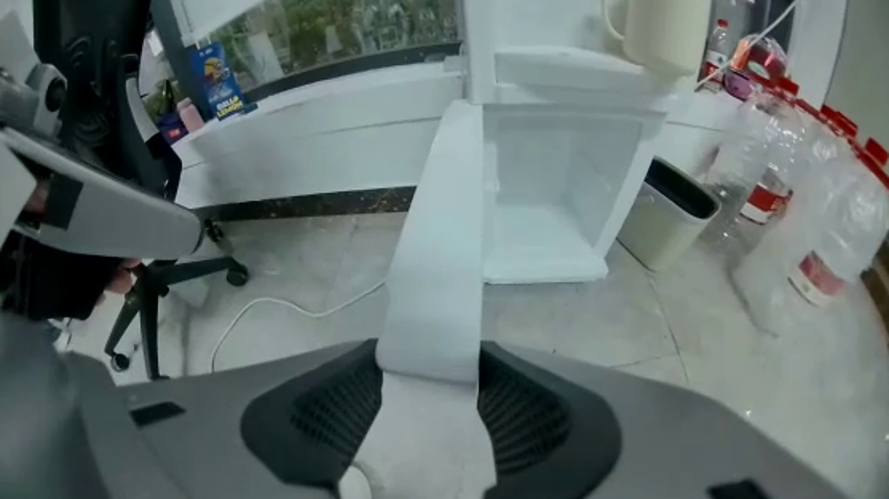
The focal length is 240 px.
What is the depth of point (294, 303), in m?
0.57
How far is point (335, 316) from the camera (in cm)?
53.5
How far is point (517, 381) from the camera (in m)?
0.07
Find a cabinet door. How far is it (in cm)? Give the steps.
Location: (441, 238)
Edge pixels: (399, 237), (483, 246)
Span in pixels = √((483 - 399)² + (246 - 237)²) = 84 px
Actual span ≈ 4.4 cm
Distance from the camera = focal length · actual span / span in pixels = 240 · 4.4 / 84 = 12.6 cm
